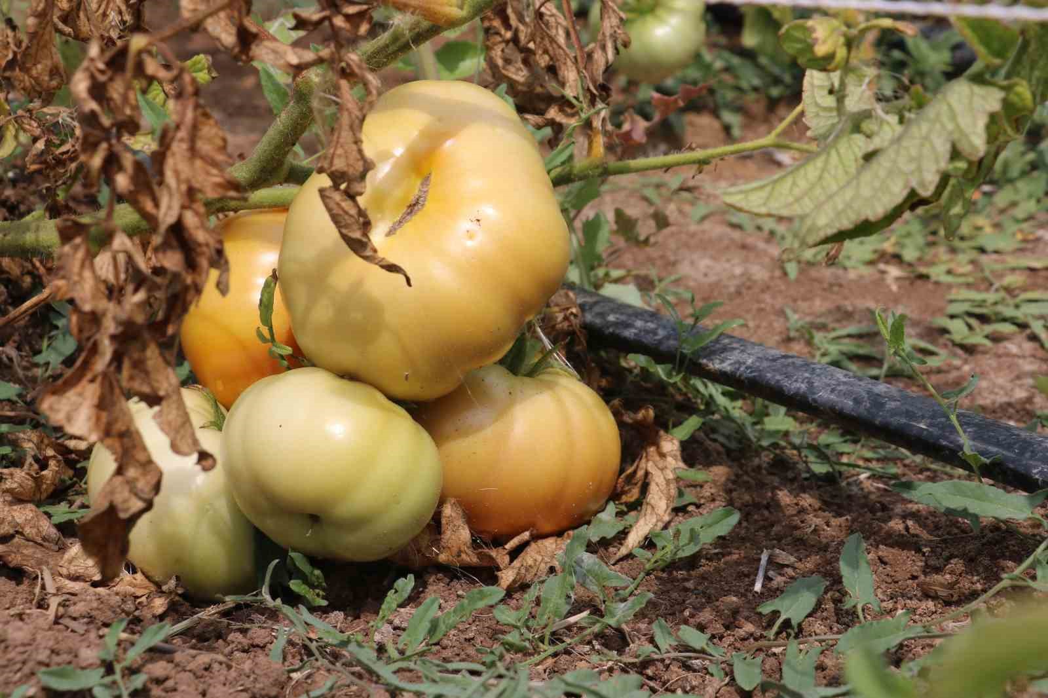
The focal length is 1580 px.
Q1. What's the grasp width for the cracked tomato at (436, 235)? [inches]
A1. I'd say 4.3 inches.

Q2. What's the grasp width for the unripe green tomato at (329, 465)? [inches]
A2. I'd say 3.0 inches.

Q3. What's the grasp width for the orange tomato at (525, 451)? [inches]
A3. I'd say 3.1 inches.

